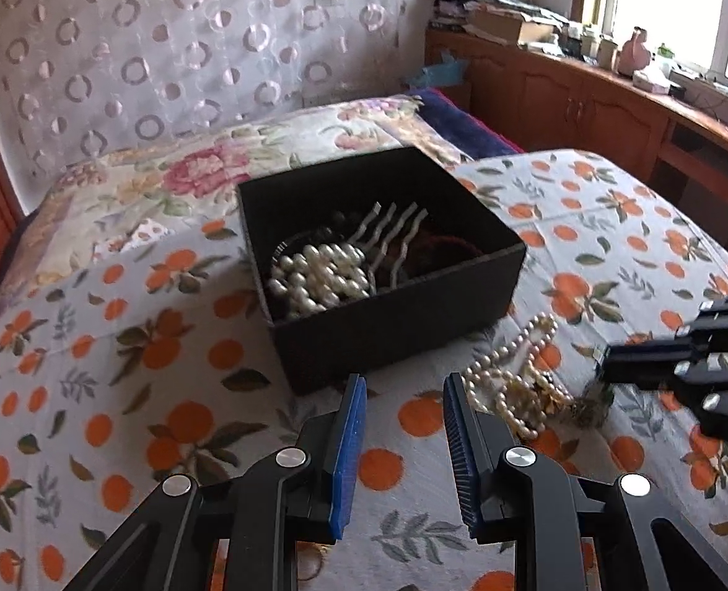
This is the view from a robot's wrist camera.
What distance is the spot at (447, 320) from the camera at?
The depth is 18.5 centimeters.
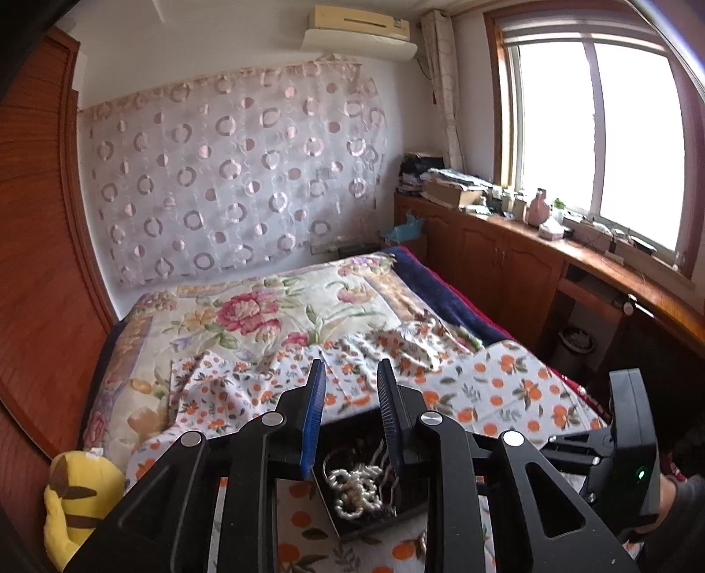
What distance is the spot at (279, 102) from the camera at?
The depth is 146.2 centimeters.
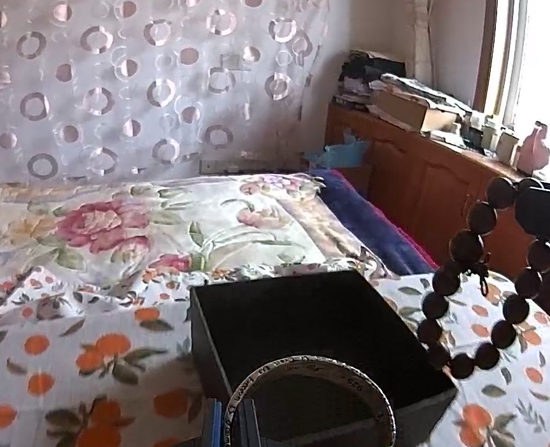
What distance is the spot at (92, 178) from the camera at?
The depth is 188.5 centimeters.
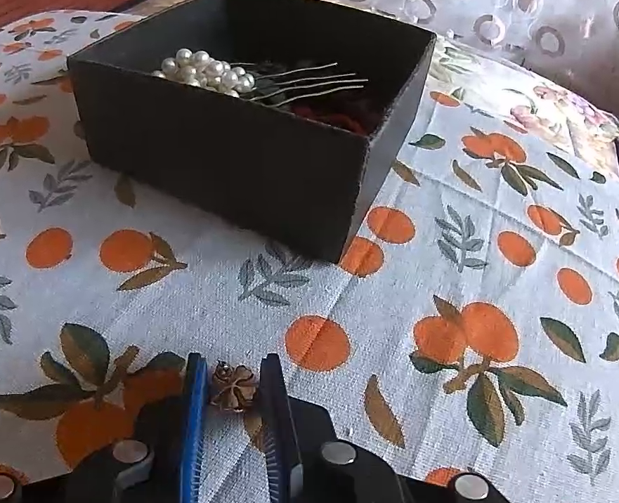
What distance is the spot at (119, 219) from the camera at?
The depth is 16.2 centimeters.
